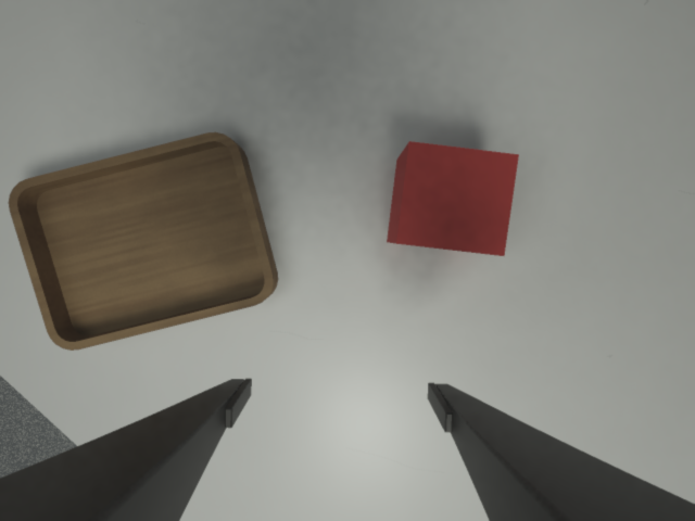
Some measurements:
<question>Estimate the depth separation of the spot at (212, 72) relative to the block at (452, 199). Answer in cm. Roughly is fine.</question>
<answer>3 centimeters</answer>
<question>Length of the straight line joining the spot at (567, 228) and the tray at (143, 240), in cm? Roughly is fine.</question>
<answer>22 centimeters</answer>
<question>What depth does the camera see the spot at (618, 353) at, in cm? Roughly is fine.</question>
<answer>20 centimeters</answer>
